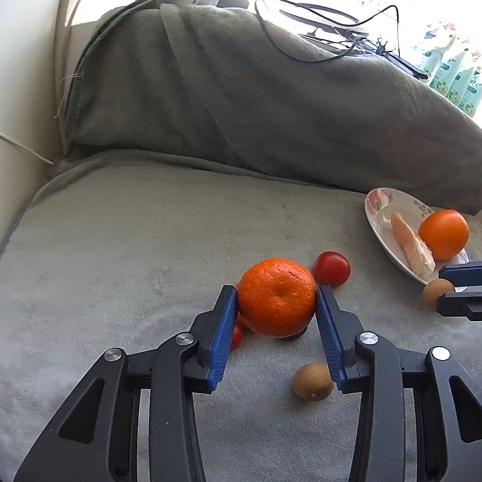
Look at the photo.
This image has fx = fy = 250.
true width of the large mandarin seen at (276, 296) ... 1.4 inches
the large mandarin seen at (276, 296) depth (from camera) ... 4.2 inches
